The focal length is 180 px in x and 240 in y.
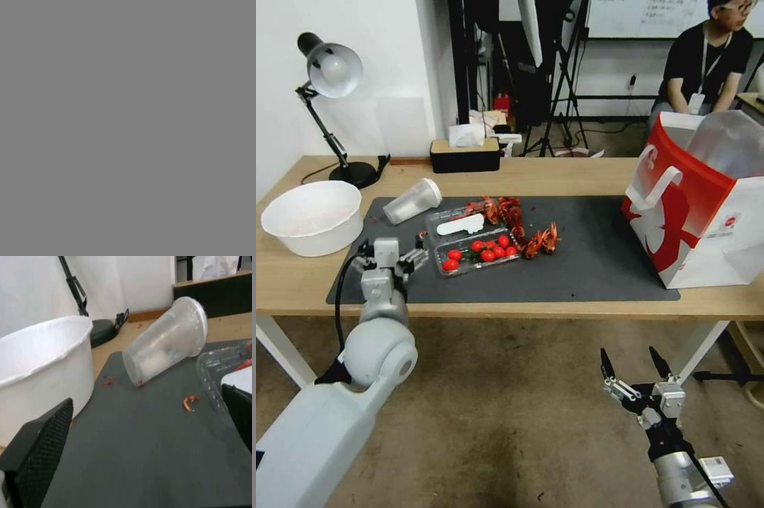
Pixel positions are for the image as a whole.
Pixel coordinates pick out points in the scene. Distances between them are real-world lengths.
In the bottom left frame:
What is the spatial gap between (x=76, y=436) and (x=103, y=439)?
0.153 feet

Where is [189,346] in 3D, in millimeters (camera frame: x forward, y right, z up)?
(322, 116, 48)

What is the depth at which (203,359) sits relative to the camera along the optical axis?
0.26 m

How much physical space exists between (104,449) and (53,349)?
0.25 meters

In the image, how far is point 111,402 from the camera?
1.016 feet

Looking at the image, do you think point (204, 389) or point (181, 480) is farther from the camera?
point (204, 389)

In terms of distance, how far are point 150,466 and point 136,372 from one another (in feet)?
0.43

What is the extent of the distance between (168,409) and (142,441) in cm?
5.9

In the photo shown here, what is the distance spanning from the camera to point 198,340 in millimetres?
315

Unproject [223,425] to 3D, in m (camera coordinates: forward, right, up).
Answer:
(0.221, 0.123, -0.042)

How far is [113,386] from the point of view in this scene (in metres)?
0.34

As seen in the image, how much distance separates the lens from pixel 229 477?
175mm

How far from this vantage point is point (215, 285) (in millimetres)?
462

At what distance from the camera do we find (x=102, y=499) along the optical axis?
19.0 cm

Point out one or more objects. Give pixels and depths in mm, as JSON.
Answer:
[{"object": "cup", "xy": [166, 343], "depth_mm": 311}]

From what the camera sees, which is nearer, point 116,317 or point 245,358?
point 245,358

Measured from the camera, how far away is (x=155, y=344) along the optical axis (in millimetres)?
305

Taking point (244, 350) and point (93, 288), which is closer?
point (244, 350)
